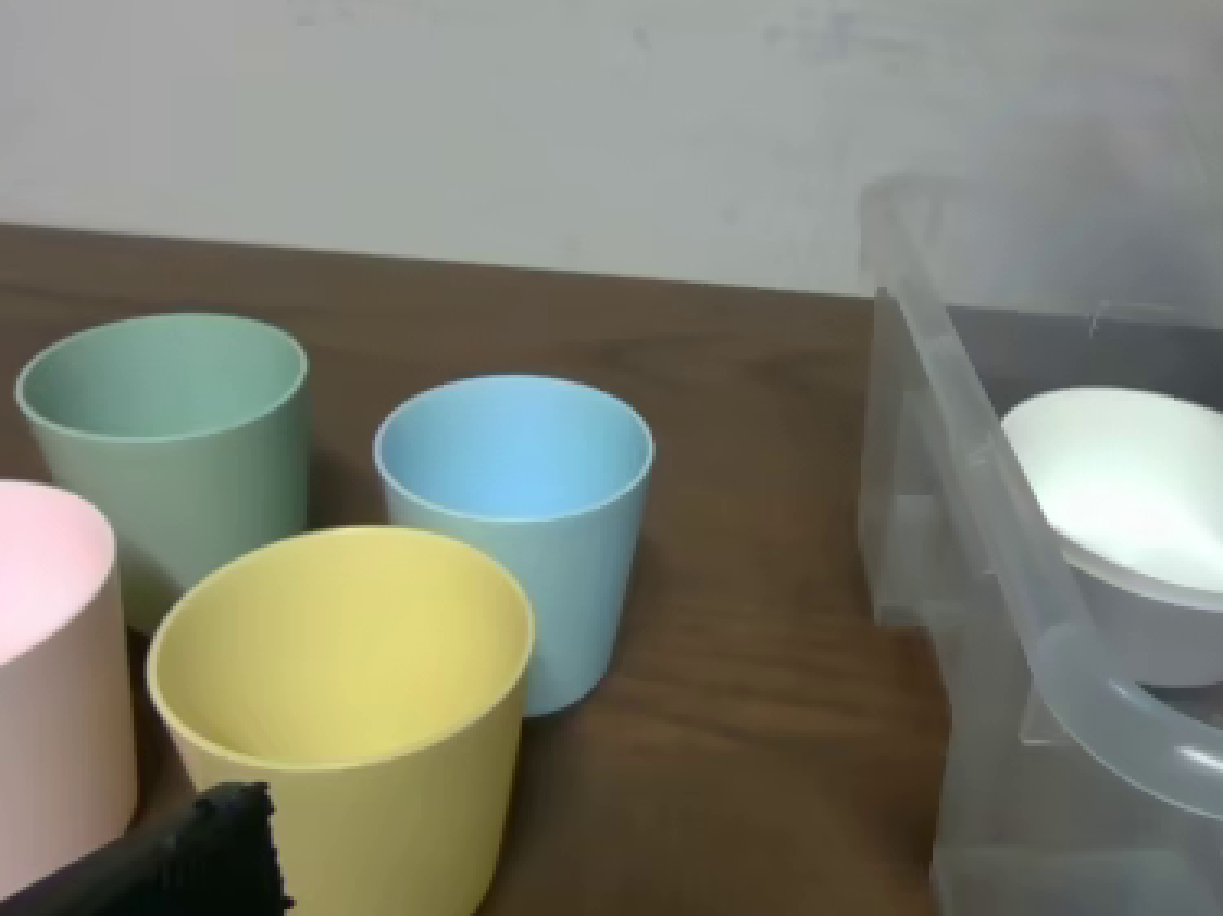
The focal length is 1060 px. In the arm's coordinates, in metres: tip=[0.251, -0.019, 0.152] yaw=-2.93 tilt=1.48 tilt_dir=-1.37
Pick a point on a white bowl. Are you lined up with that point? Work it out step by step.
White bowl: at (1182, 523)
Where the gripper would land, going straight down: below the picture
Offset right in the picture ~ 0.177 m
Offset up in the picture ~ 0.262 m
Picture right, in the arm's axes = (cos(yaw), sin(yaw)) = (cos(-2.93), sin(-2.93)) = (-0.978, -0.210)
Picture up, in the arm's axes = (-sin(yaw), cos(yaw)) = (0.210, -0.978)
Move = offset right * picture right + offset up * picture up = 0.177 * (-0.978, -0.210) + 0.262 * (0.210, -0.978) = (-0.118, -0.293) m
Goal = tip + move = (0.251, -0.019) + (-0.118, -0.293) = (0.133, -0.312) m
Distance to move = sqrt((-0.118)**2 + (-0.293)**2) = 0.316 m
Lined up (within 0.02 m)? 0.316 >= 0.02, so no
